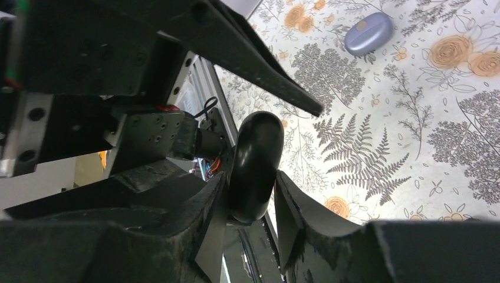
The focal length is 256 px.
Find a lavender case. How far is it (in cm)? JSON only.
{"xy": [368, 33], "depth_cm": 34.2}
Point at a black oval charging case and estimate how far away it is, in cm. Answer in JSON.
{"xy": [255, 154], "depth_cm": 12.2}
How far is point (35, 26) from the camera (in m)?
0.079
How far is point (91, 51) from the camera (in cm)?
9.6
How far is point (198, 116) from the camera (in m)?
0.636
